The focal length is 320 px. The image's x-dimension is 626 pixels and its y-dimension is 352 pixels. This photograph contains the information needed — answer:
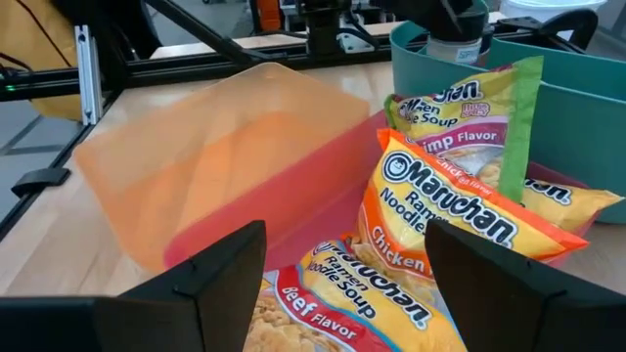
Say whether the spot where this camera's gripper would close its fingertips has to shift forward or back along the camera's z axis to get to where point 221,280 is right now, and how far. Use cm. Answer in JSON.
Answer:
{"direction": "back", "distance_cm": 4.1}

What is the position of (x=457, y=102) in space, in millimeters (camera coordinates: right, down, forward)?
(106, -56, 233)

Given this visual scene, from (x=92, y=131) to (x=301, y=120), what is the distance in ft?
1.027

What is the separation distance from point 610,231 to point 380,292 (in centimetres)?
24.3

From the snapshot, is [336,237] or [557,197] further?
[336,237]

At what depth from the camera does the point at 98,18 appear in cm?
47.8

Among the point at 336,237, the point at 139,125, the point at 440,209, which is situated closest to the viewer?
the point at 440,209

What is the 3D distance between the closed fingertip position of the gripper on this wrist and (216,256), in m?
0.048

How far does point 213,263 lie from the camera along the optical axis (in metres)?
0.071

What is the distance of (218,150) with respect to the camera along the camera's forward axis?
403 millimetres

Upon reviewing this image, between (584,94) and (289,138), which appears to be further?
(289,138)

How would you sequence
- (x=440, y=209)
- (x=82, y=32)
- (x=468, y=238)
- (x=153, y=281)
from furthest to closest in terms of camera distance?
(x=82, y=32)
(x=440, y=209)
(x=468, y=238)
(x=153, y=281)

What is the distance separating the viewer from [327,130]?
1.323 feet

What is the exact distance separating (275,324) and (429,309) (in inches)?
3.28

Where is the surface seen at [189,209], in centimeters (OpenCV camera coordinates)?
(-13.2, 3.4, 33.0)

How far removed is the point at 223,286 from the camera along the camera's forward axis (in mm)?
70

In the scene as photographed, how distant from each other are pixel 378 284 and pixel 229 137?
30.6 centimetres

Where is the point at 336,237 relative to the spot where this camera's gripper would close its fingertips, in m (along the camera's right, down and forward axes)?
(0.010, 0.037, 0.184)

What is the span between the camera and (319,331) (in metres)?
0.156

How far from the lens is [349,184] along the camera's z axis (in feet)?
1.044

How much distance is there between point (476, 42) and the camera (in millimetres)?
285

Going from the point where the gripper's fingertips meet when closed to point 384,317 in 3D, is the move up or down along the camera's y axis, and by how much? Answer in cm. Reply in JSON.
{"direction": "down", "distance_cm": 5.4}

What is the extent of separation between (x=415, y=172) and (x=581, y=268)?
16.8 centimetres

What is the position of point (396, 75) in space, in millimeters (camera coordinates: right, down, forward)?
(78, -97, 299)

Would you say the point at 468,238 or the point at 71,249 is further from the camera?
the point at 71,249

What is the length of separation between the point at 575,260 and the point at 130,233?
40.4 cm

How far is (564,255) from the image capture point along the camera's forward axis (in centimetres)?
15.4
